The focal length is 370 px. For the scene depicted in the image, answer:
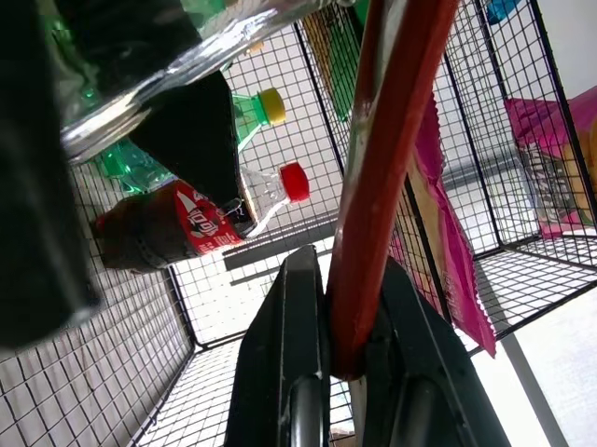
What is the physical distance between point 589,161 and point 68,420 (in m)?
0.379

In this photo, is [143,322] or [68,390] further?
[143,322]

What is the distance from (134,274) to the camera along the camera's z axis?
310 millimetres

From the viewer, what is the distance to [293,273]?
79mm

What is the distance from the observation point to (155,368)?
0.288 metres

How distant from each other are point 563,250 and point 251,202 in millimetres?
293

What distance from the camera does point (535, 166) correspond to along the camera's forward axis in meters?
0.343

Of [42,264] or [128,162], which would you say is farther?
[128,162]

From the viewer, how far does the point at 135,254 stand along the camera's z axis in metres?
0.261

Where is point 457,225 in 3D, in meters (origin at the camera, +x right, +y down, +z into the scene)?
(0.082, 0.003, 0.182)

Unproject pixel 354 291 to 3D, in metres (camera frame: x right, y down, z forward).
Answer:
(0.010, 0.012, 0.062)

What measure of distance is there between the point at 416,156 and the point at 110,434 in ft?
0.757

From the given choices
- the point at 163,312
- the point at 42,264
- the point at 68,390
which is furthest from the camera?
the point at 163,312

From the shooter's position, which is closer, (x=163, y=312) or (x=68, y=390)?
(x=68, y=390)

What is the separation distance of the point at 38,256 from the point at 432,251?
0.625ft

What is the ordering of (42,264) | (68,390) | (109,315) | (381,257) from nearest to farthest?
(42,264)
(381,257)
(68,390)
(109,315)

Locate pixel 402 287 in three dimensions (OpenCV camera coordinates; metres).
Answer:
(0.022, 0.013, 0.073)

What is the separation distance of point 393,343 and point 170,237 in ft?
0.715

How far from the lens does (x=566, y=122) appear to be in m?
0.279

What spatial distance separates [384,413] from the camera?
6.0 centimetres

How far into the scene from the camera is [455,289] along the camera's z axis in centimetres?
18.8

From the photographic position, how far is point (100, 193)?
0.290m
